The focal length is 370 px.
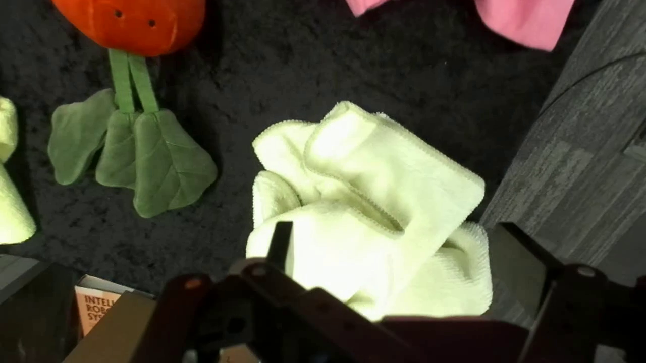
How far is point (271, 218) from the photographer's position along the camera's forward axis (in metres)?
0.266

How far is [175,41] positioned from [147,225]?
18.7 cm

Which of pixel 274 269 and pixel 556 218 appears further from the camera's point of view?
pixel 556 218

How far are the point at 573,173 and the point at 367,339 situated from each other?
1.354 m

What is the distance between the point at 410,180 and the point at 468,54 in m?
0.095

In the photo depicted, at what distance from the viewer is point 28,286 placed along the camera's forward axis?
1069 mm

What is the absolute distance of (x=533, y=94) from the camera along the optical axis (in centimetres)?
25.9

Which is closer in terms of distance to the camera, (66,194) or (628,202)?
(66,194)

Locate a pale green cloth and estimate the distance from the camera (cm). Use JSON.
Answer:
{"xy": [384, 176], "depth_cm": 25.7}

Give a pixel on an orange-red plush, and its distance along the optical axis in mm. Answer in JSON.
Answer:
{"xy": [136, 25], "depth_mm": 199}

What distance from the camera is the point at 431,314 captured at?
10.46 inches

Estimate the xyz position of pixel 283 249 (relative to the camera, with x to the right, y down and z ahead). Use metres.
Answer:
(-0.014, 0.023, 0.130)

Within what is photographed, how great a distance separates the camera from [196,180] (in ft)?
0.925

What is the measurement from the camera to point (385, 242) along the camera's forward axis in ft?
0.784

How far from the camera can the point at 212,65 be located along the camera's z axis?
0.885ft

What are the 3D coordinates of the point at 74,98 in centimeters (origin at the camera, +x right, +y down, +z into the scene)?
(-19.7, -6.7, 29.2)

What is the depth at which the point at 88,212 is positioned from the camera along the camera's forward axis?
0.337m

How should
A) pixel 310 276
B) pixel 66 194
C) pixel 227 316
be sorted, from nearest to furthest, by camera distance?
pixel 227 316 → pixel 310 276 → pixel 66 194

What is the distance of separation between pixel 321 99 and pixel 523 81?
0.463 feet
